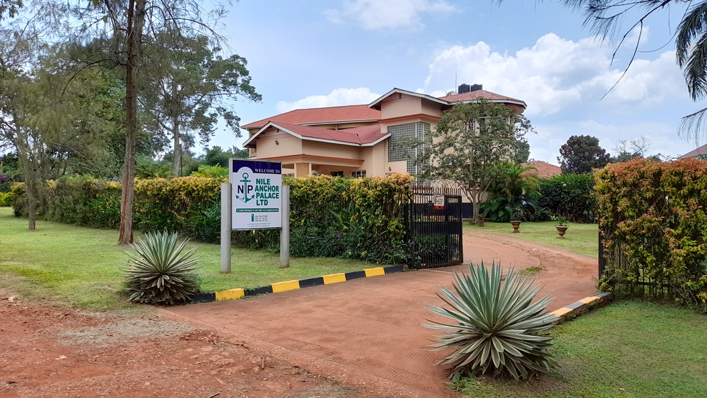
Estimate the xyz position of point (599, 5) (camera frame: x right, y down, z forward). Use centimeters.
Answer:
(268, -211, 520)

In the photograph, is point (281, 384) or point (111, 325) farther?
point (111, 325)

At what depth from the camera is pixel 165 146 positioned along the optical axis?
52.8 m

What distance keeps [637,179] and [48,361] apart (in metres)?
7.53

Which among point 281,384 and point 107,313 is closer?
point 281,384

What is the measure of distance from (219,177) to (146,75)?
3617 mm

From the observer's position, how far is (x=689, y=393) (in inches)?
149

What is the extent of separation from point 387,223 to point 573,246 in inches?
304

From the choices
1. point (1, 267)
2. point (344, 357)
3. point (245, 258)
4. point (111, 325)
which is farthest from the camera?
point (245, 258)

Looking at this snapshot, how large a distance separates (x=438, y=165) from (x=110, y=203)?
50.3 feet

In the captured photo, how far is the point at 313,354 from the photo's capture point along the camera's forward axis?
15.8ft

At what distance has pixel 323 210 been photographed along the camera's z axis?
12.0 m

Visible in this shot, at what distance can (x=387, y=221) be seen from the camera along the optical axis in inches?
415

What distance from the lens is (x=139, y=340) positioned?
5055 millimetres

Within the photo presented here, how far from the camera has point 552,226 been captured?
23.3 meters

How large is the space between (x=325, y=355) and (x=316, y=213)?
24.4 feet

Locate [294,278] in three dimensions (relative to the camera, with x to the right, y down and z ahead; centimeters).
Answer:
(-110, 148, 889)

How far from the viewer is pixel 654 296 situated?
7.04 meters

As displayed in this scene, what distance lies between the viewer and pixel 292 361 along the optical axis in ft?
15.0

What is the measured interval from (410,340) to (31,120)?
18.1 metres

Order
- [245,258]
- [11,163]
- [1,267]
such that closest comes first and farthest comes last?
[1,267], [245,258], [11,163]

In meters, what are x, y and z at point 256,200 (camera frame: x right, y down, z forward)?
(-2.05, 0.03, 10.12)
